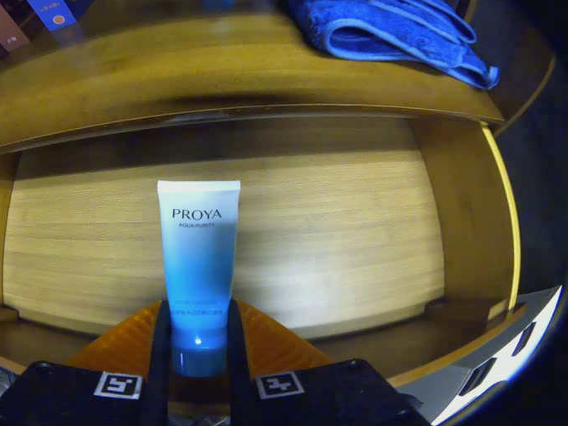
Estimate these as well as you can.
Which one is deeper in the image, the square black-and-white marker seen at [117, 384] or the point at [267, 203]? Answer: The point at [267, 203].
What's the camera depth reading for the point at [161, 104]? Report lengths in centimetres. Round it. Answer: 13cm.
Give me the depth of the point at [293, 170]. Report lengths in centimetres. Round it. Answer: 26cm.
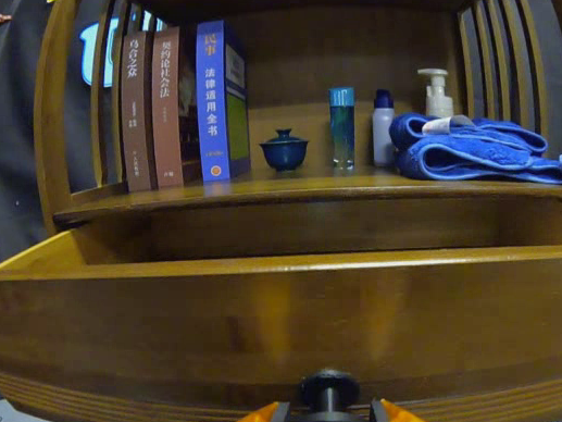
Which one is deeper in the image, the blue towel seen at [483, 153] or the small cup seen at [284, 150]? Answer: The small cup.
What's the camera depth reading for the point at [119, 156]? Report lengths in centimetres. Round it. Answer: 44cm.
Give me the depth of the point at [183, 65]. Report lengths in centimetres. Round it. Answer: 45cm.
